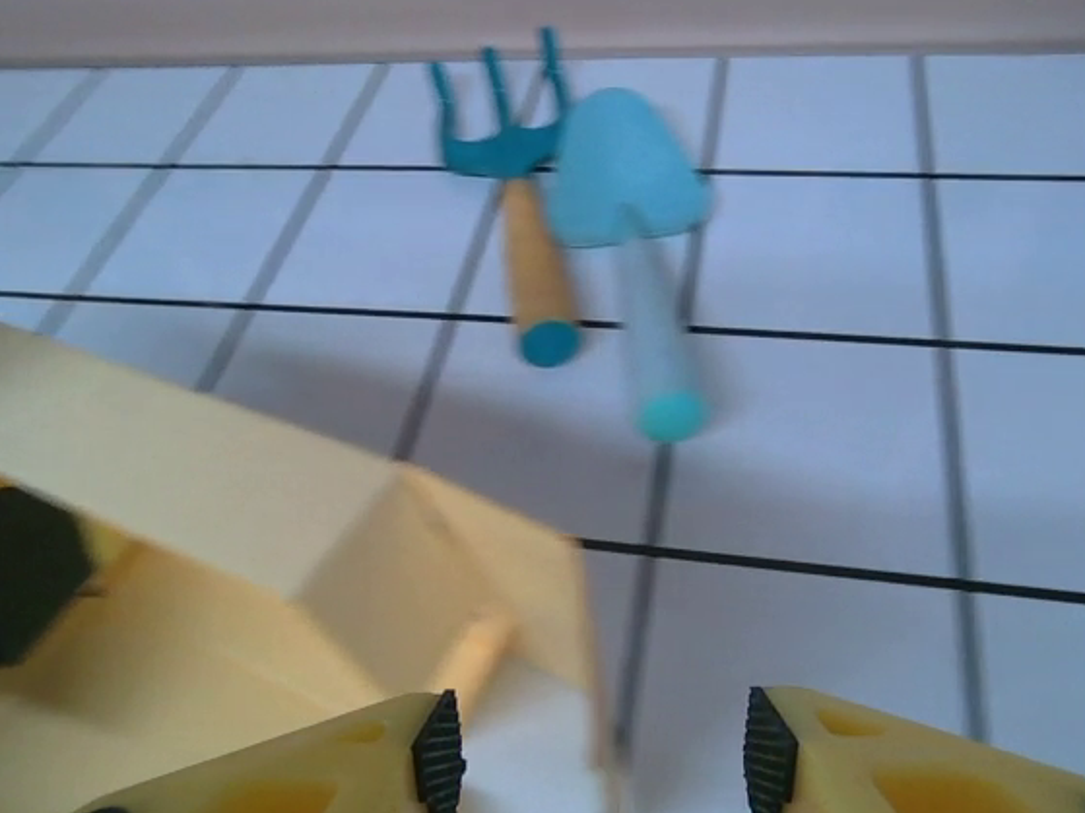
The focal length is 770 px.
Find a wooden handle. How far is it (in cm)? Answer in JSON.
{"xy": [540, 290], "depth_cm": 30.1}
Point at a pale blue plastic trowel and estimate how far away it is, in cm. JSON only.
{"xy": [627, 189], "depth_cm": 34.8}
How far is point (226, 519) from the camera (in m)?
0.160
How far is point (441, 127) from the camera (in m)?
0.401
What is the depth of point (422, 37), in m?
0.462
